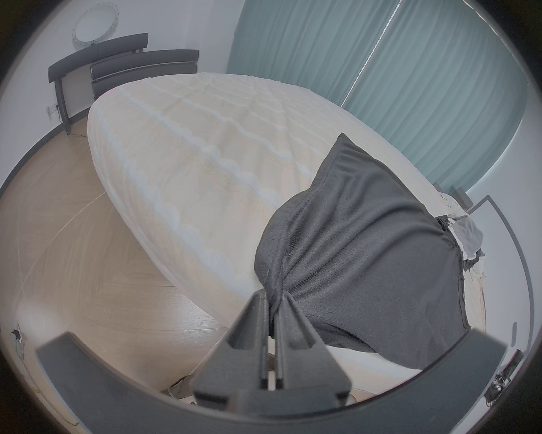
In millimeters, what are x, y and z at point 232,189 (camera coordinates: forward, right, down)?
(130, -34, -25)

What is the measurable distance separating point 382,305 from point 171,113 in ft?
1.201

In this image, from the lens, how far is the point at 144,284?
365mm

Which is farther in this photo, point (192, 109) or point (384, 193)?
point (384, 193)

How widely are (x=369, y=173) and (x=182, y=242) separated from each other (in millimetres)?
301

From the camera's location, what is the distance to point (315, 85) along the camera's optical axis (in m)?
1.168

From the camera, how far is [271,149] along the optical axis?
0.611 feet

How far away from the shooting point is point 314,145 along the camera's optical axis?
0.808 feet

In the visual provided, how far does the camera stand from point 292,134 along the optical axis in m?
0.241

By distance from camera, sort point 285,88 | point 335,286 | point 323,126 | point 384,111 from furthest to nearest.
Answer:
point 384,111 > point 285,88 > point 323,126 > point 335,286

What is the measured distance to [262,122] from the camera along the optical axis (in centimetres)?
23.3

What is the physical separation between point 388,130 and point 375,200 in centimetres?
158.4

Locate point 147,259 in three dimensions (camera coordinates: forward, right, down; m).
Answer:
(0.407, -0.428, 0.148)

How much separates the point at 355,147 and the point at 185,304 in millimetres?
650

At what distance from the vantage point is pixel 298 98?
0.508m

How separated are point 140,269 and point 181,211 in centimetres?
49.4

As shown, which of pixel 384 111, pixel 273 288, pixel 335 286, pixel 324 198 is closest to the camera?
pixel 273 288

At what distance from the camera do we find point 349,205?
162mm

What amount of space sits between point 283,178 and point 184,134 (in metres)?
0.136

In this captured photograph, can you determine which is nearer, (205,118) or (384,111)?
(205,118)

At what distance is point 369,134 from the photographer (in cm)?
60.2

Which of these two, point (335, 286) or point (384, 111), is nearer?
point (335, 286)

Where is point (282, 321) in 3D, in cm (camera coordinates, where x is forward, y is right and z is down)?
(6.0, 0.6, 4.9)
